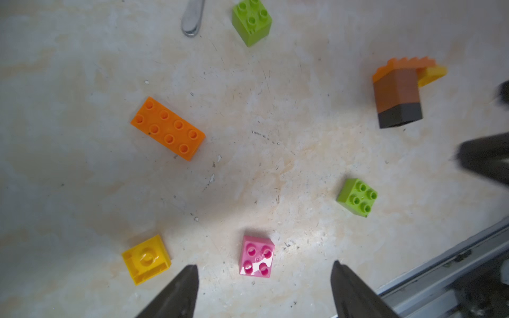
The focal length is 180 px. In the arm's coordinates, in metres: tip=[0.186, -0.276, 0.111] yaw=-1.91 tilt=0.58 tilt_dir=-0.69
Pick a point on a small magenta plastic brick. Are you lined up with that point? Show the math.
Small magenta plastic brick: pixel (257, 254)
Spot straight below the gripper: (240, 225)
Offset right in the picture ≈ 0.014 m
Offset up in the picture ≈ -0.023 m
Picture right, in the arm's axes = (cos(yaw), sin(yaw)) = (cos(-1.91), sin(-1.91)) = (-0.333, -0.943)
Picture up, in the arm's axes = (-sin(yaw), cos(yaw)) = (0.943, -0.333)
Move = offset right * picture right + offset up * picture up = 0.014 * (-0.333, -0.943) + (-0.023) * (0.943, -0.333) = (-0.026, -0.006) m
Target = tip + move = (0.186, -0.276) + (-0.026, -0.006) = (0.160, -0.282) m
Distance to move = sqrt((-0.026)^2 + (-0.006)^2) = 0.027 m
Lined up (within 0.02 m)? 0.027 >= 0.02, so no
